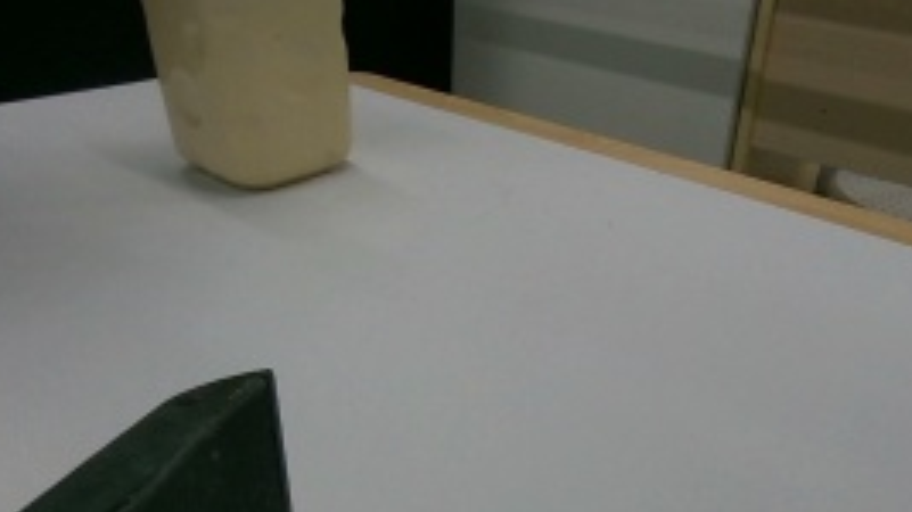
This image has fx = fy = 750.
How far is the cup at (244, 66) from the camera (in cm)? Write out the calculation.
Physical span ≈ 9.9 cm
Edges: (158, 74), (345, 57)
Span in pixels = √((345 − 158)² + (74 − 57)²) = 188 px
Depth = focal length × physical span ÷ span in pixels = 750 × 9.9 ÷ 188 = 39.5 cm
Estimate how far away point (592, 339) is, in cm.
30.0
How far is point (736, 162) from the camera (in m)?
1.545
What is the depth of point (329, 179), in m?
0.433
